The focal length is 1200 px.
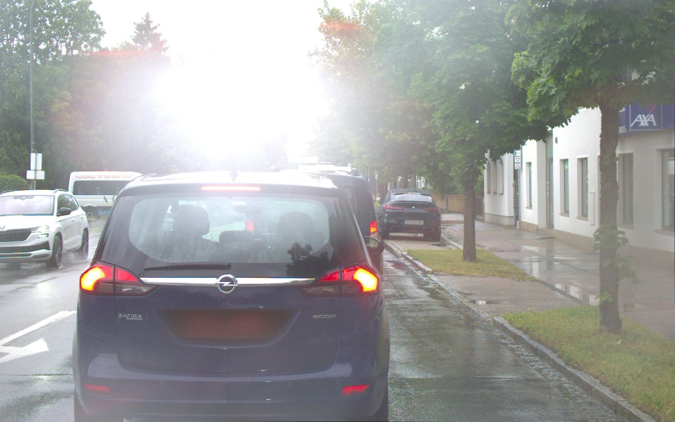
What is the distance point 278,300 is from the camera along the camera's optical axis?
20.5 ft

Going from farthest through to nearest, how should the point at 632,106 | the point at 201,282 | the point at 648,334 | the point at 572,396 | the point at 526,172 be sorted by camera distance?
the point at 526,172 → the point at 648,334 → the point at 632,106 → the point at 572,396 → the point at 201,282

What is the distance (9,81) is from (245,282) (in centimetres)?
4691

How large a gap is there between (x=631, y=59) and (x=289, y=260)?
5.50m

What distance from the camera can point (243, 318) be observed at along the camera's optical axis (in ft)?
20.6

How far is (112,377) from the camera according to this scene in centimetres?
626

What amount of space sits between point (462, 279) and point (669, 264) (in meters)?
5.04

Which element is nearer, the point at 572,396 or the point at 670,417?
the point at 670,417

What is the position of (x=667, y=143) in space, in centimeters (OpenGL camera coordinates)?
(655, 124, -2374)

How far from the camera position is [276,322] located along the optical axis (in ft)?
20.5

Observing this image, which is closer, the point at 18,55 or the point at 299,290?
the point at 299,290

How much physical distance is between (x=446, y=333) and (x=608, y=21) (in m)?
4.90

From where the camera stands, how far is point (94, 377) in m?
6.19

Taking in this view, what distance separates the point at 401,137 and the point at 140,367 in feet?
140

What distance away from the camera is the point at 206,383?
245 inches

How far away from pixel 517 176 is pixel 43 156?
18.9 metres

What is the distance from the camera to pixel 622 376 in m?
9.41

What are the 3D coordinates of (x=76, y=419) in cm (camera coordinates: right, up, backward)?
(-134, -109, -622)

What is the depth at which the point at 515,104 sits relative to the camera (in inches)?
917

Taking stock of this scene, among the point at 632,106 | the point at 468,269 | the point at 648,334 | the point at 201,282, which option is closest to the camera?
the point at 201,282

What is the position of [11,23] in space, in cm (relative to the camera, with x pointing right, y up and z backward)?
(-1395, 783, -5182)

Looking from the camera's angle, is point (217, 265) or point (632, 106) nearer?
point (217, 265)

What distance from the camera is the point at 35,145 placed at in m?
51.0
